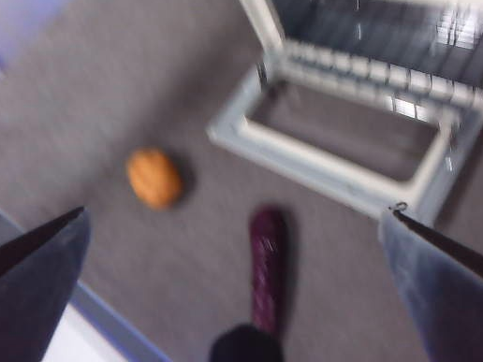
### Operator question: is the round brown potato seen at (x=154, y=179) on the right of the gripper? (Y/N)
N.

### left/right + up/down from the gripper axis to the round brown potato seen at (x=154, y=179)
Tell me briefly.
You'd move 11.0 cm to the left and 17.6 cm down.

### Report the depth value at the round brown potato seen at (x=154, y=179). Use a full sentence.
The camera sees the round brown potato seen at (x=154, y=179) at a depth of 54.3 cm.

